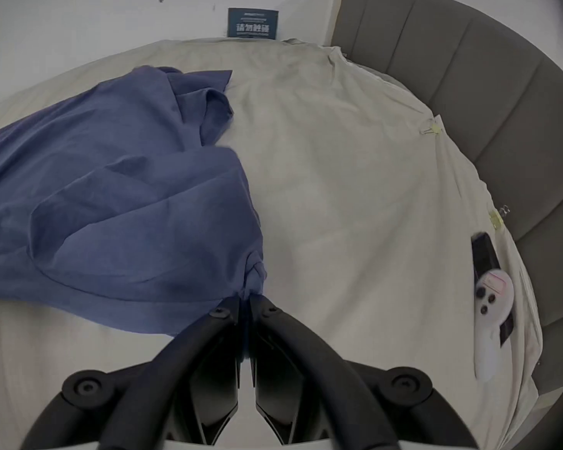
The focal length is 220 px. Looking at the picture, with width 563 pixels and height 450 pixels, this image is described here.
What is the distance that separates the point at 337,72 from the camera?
392 millimetres

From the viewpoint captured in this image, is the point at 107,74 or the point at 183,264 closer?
the point at 183,264

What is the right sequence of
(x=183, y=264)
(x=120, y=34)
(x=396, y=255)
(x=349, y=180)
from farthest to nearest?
(x=120, y=34)
(x=349, y=180)
(x=396, y=255)
(x=183, y=264)

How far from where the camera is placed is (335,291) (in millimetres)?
170

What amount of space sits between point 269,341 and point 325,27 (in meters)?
0.947

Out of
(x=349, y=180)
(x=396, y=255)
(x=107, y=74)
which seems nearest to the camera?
(x=396, y=255)

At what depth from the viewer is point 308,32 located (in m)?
0.598

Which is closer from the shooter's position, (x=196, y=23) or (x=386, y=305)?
(x=386, y=305)

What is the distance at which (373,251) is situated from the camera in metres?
0.192

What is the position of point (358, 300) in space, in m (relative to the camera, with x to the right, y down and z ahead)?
(0.064, 0.062, 0.169)

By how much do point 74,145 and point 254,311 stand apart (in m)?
0.278

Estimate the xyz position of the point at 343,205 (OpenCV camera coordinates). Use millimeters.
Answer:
(61, -18, 212)

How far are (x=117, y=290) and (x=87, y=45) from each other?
32.98 inches

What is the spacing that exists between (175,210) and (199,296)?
6.7cm

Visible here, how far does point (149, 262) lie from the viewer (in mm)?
139

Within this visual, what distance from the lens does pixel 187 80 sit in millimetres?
240

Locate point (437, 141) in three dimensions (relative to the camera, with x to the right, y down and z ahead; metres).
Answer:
(0.279, -0.134, 0.306)

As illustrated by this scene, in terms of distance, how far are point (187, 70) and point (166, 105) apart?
0.216 metres

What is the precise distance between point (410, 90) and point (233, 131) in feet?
1.343

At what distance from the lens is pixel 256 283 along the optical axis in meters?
0.123

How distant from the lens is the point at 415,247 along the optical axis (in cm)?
20.2

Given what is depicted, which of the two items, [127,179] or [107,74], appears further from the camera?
[107,74]

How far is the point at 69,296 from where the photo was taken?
0.383 feet
